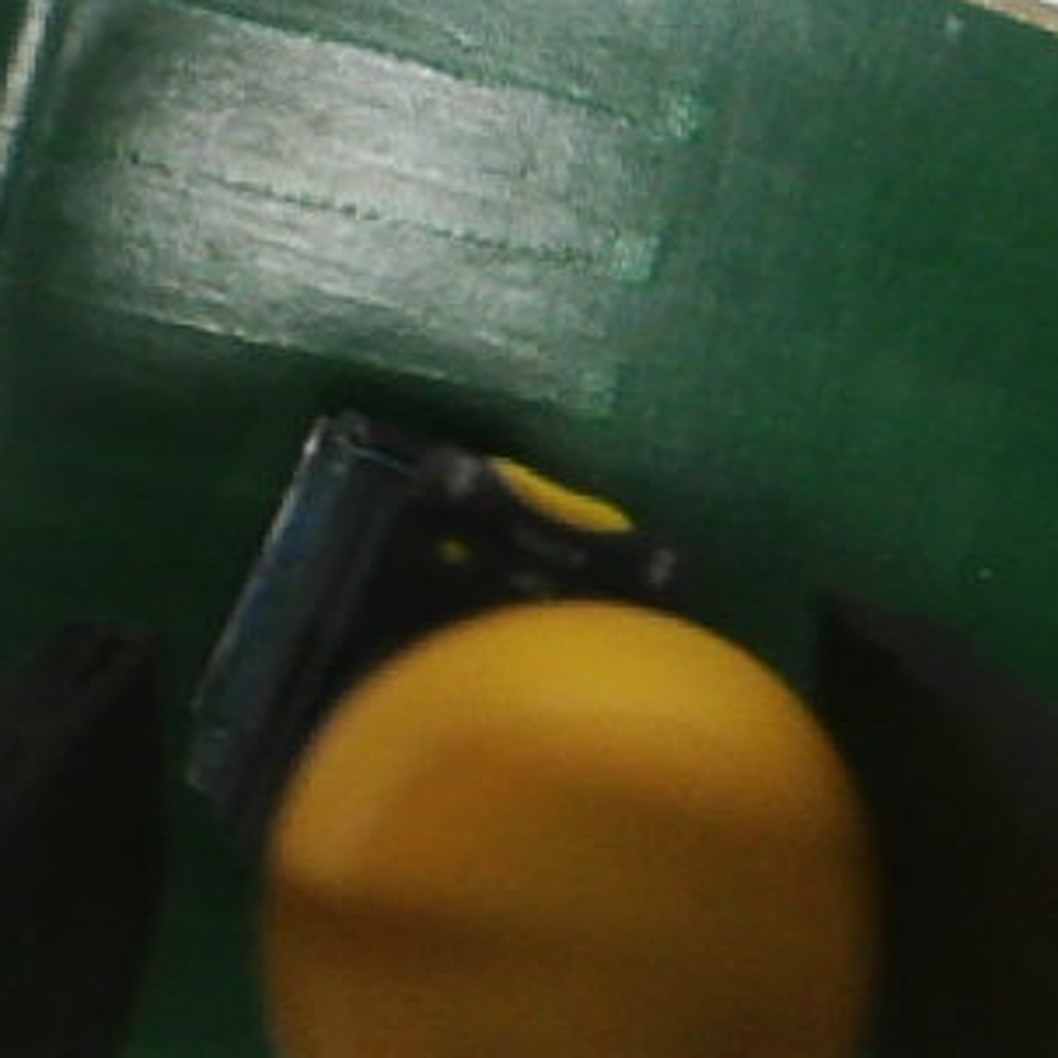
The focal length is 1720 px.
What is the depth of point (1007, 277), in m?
0.185
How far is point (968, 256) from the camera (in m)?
0.184
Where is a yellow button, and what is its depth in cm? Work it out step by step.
Location: (570, 888)
Opposite edges: (267, 925), (874, 925)
Size in pixels = 874 − 267 = 607 px
Real size ≈ 4.0 cm
Distance = focal length × real size / size in pixels = 1720 × 4.0 / 607 = 11.3 cm
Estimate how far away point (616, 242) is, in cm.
17.5
